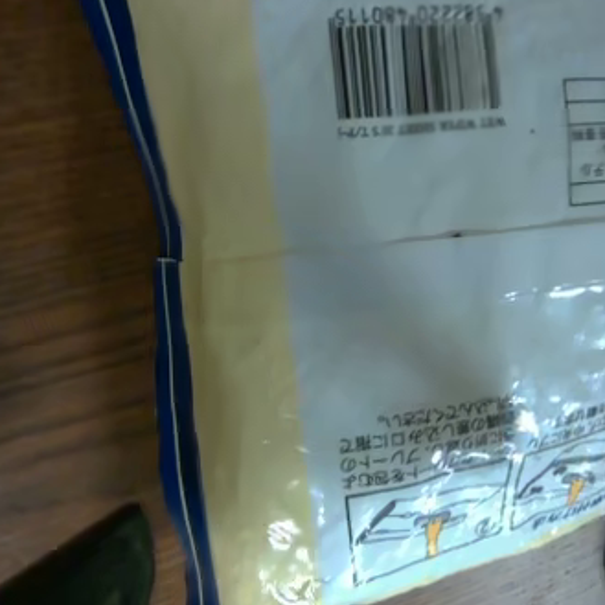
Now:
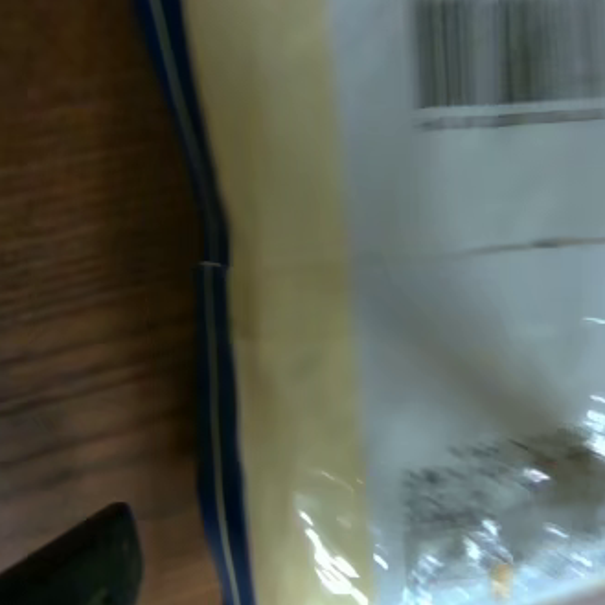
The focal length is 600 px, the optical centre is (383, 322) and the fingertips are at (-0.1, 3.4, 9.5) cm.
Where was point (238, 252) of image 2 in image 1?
[188, 248]
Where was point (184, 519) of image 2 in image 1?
[151, 494]
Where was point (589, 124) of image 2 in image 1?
[489, 130]
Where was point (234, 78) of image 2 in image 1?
[180, 97]
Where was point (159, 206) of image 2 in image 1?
[119, 211]
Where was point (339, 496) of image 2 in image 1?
[282, 463]
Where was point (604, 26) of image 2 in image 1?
[501, 45]
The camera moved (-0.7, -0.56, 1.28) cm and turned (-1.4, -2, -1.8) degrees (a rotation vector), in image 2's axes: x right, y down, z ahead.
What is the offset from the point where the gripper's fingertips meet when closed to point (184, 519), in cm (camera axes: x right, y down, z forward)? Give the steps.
Same point in image 1: (151, 494)
Lens distortion: small
Without the rotation = (151, 494) rotated by (1.4, 2, 1.8) degrees = (171, 469)
Disparity in y = 469 − 519 = -50 px
Pixels from centre = 469 − 322 = 147 px
Depth = (focal length × move down − pixels from centre × move ahead) / disparity = (600 × (-0.56) − 147 × 1.28) / (-50) = (-336 − 188.16) / (-50) = -524.16 / (-50) = 10.5 cm
Right of the camera = (x − centre x) × depth / focal length = (184 − 383) × 10.5 / 600 = -3.5 cm
Down from the camera = (y − centre y) × depth / focal length = (519 − 322) × 10.5 / 600 = 3.4 cm
From the fingertips = (right, down, depth) − fingertips = (-3.5, 3.4, 10.5) − (-0.1, 3.4, 9.5) = (-3.4, 0.0, 1.0) cm
Is that point where the fingertips would close? maybe
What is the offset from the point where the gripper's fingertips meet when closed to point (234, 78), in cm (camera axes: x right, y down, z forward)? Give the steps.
Same point in image 1: (180, 97)
Lens distortion: small
Without the rotation = (180, 97) rotated by (1.4, 2, 1.8) degrees = (209, 77)
Disparity in x = 209 − 234 = -25 px
Pixels from centre = 209 − 383 = -174 px
Depth = (focal length × move right − pixels from centre × move ahead) / disparity = (600 × (-0.7) − (-174) × 1.28) / (-25) = (-420 − (-222.72)) / (-25) = -197.28 / (-25) = 7.9 cm
Right of the camera = (x − centre x) × depth / focal length = (234 − 383) × 7.9 / 600 = -2.0 cm
Down from the camera = (y − centre y) × depth / focal length = (78 − 322) × 7.9 / 600 = -3.2 cm
From the fingertips = (right, down, depth) − fingertips = (-2.0, -3.2, 7.9) − (-0.1, 3.4, 9.5) = (-1.9, -6.6, -1.6) cm
Is that point where the fingertips would close? no
